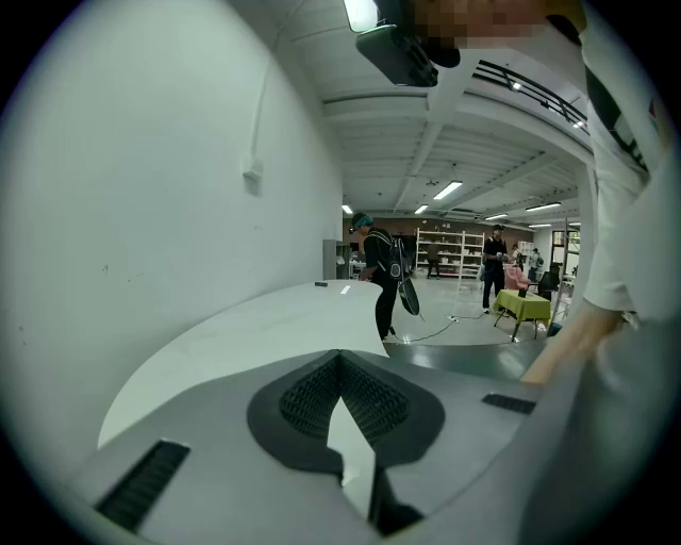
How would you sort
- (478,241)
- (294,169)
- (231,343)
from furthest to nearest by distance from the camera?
(478,241) → (294,169) → (231,343)

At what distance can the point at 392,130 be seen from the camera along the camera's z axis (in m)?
1.68

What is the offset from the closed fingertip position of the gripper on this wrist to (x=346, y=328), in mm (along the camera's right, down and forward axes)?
(14, 106, 341)

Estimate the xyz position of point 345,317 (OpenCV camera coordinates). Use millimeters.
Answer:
(21, 145, 516)

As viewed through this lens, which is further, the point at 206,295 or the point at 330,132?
the point at 330,132

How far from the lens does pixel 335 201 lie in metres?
1.99

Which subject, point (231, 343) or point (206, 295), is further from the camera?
point (206, 295)

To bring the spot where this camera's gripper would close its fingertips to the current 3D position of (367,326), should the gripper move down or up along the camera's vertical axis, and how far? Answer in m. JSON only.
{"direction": "down", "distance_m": 0.103}

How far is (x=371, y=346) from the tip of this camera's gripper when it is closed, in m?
0.29

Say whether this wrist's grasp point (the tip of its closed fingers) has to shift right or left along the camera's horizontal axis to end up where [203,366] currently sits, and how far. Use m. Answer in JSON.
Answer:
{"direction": "left", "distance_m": 0.288}

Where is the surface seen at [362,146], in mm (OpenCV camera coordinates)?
(364, -1960, 2114)

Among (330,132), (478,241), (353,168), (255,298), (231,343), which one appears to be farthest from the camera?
(478,241)

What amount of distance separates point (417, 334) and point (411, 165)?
2.91 metres

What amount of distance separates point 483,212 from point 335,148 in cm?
536.3

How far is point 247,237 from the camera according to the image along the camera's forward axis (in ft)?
2.03

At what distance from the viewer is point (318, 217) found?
4.671ft

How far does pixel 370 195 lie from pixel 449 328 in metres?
3.79

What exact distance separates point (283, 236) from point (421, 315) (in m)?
2.70

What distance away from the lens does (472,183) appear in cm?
279.5

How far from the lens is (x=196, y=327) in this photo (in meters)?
0.38

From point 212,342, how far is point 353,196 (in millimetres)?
4680

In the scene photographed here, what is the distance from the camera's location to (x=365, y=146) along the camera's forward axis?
6.900 ft

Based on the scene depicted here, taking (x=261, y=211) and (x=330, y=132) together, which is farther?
(x=330, y=132)

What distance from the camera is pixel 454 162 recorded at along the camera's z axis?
85.31 inches

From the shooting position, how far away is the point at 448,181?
9.606ft

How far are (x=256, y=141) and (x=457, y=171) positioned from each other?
141.20 inches

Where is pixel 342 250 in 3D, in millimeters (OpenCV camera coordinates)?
(38, -255, 1817)
